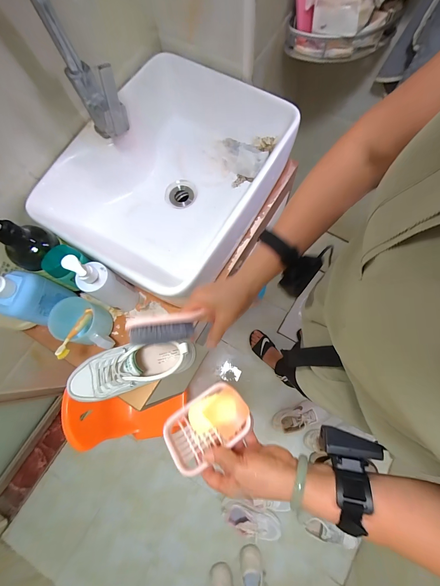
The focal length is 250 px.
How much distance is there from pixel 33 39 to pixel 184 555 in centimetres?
157.4

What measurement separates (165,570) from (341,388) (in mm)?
1234

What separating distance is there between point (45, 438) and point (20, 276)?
3.547 feet

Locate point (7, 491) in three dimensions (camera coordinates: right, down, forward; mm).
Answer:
(-905, 861, 1074)

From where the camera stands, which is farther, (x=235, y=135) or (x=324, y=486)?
(x=235, y=135)

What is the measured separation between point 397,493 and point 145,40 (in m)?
0.913

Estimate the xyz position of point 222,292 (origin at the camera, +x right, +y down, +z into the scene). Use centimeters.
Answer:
(0.6, 0.1, 35.5)

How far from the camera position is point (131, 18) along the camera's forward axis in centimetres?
54.5

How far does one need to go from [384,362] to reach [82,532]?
4.579 feet

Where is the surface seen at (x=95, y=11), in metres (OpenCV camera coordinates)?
(-0.244, -0.560, 0.543)

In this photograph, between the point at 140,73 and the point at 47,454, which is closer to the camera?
the point at 140,73

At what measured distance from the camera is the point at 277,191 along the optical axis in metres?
0.628

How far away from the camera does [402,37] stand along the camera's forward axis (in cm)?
61.8

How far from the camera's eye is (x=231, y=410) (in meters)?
0.364

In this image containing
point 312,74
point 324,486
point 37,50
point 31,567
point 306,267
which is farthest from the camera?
point 31,567

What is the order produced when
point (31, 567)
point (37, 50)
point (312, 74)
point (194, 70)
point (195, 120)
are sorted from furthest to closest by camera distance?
point (31, 567) > point (312, 74) > point (195, 120) > point (194, 70) > point (37, 50)

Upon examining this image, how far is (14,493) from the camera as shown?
1.061 meters

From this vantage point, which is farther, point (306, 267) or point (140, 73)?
point (140, 73)

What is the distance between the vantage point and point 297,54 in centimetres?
61.7

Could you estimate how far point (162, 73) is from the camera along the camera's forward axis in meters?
0.607

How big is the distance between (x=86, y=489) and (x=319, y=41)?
1.670 meters

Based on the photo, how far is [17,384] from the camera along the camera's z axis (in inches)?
28.47

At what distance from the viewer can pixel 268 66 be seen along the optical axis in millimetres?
678
